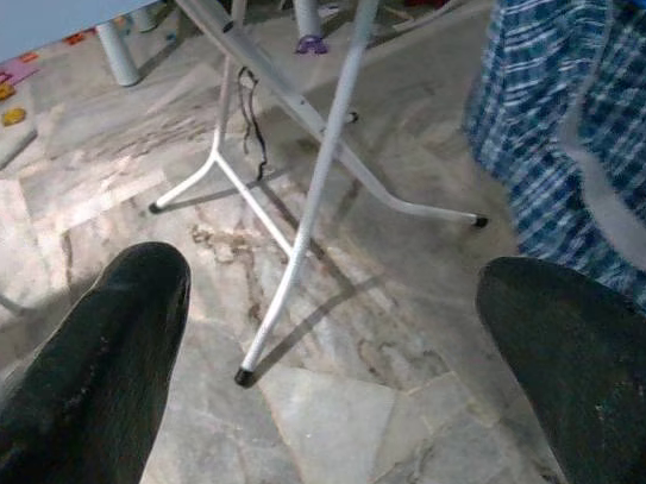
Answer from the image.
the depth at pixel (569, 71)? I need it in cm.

Roughly 35.3 cm from the viewpoint.

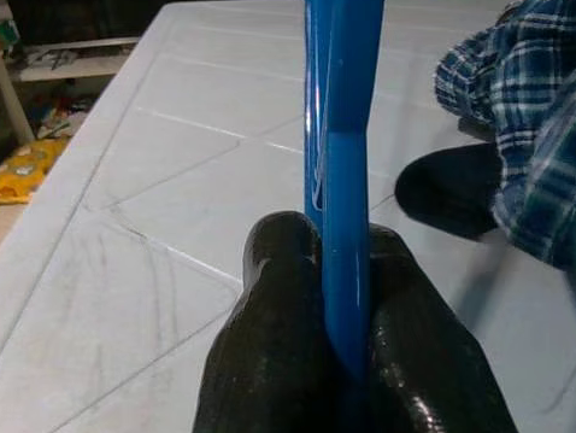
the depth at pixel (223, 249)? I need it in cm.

Roughly 22.0 cm from the viewpoint.

